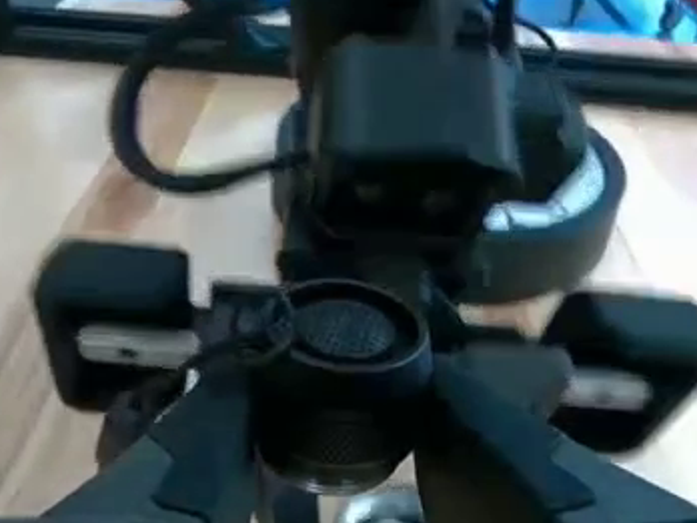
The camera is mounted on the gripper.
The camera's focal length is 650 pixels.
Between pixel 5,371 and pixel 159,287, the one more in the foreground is pixel 159,287.
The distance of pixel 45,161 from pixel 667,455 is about 0.383 m.
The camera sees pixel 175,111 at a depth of 0.479 m.
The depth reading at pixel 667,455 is 0.274 m.
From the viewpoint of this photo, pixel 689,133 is 0.521 m away.
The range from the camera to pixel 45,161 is 0.409 m.
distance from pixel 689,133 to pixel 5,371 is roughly 0.501 m
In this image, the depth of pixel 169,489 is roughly 0.060 m.
